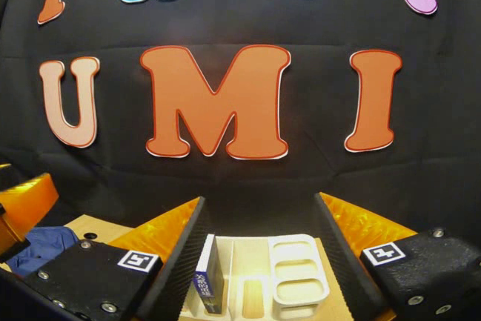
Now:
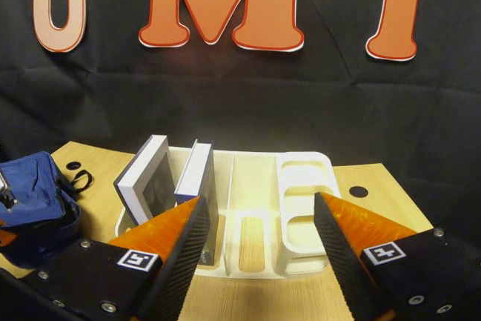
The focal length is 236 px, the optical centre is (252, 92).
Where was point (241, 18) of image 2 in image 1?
[233, 134]
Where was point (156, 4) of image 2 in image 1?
[159, 121]
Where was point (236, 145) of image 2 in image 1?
[235, 233]
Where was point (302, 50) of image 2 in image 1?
[287, 156]
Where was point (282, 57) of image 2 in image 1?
[270, 162]
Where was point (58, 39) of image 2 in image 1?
[73, 135]
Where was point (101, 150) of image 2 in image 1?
[115, 225]
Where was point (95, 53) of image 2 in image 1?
[107, 152]
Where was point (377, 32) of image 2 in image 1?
[354, 130]
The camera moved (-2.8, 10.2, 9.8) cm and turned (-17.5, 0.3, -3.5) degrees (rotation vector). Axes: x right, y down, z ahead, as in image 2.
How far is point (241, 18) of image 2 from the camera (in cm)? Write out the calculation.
Match in image 1: (233, 134)
Lens distortion: too large to triangulate
Depth ≈ 44.0 cm
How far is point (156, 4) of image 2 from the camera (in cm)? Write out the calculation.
Match in image 1: (159, 121)
Lens distortion: too large to triangulate
Depth ≈ 42.9 cm
